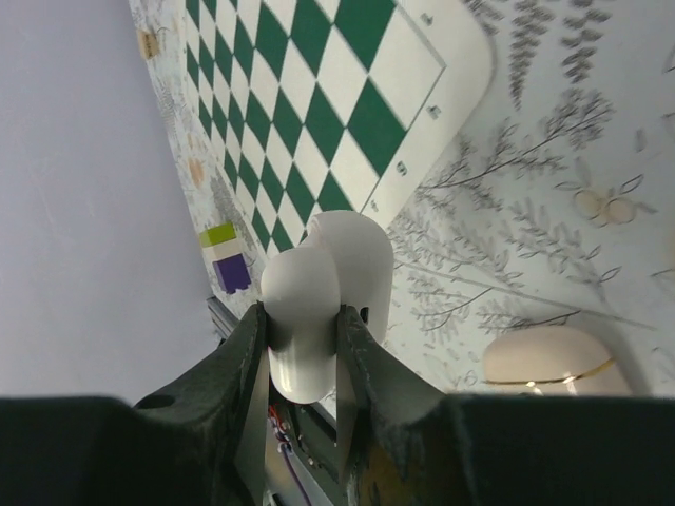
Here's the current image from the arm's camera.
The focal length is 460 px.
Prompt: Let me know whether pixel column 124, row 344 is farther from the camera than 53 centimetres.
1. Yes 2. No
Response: 1

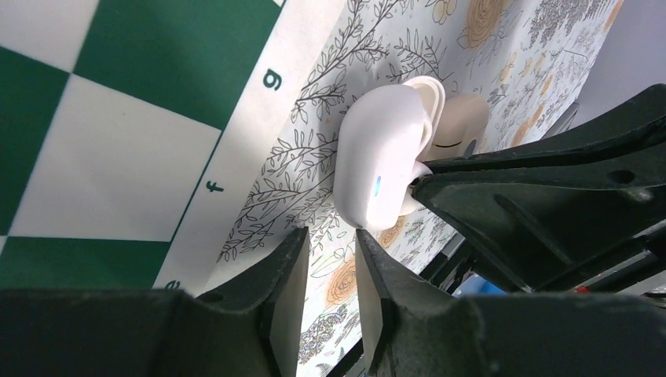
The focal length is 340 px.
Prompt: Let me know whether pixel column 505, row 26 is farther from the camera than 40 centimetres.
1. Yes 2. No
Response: 2

